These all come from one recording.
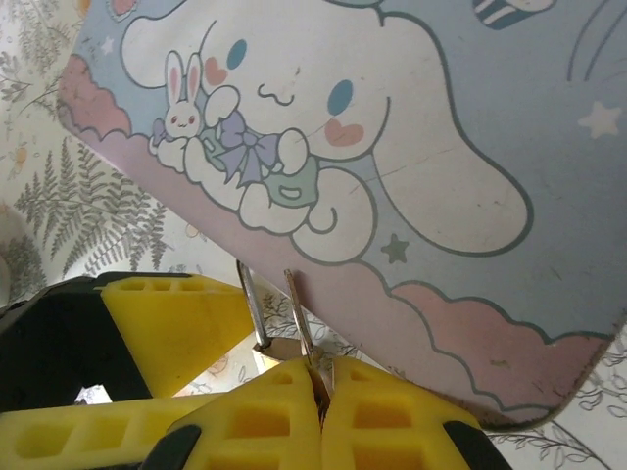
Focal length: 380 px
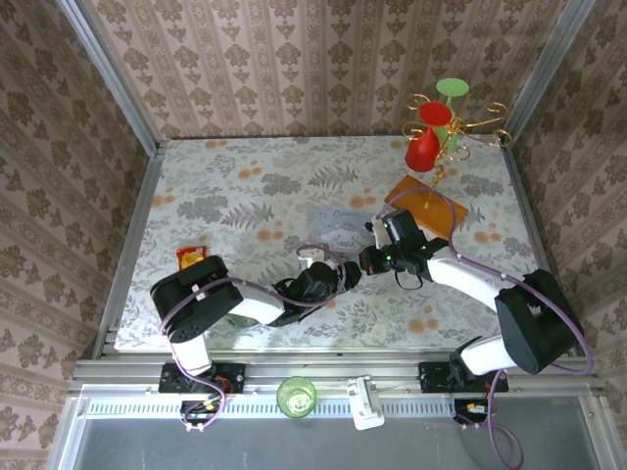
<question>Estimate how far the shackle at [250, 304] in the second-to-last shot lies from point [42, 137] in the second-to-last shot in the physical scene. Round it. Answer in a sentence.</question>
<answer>As the crow flies, point [42, 137] in the second-to-last shot to the shackle at [250, 304] in the second-to-last shot is 23 cm.</answer>
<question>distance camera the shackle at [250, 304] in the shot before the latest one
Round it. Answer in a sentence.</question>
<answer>The distance from the camera to the shackle at [250, 304] in the shot before the latest one is 15 cm.</answer>
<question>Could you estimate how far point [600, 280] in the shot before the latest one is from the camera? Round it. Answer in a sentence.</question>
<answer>The z-distance from the camera to point [600, 280] in the shot before the latest one is 6 cm.</answer>
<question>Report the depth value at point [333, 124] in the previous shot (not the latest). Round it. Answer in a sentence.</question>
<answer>Point [333, 124] in the previous shot (not the latest) is at a depth of 9 cm.</answer>
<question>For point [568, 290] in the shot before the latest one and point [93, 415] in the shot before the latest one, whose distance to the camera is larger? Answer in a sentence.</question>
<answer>Comparing point [568, 290] in the shot before the latest one with point [93, 415] in the shot before the latest one, the object at greater depth is point [93, 415] in the shot before the latest one.</answer>
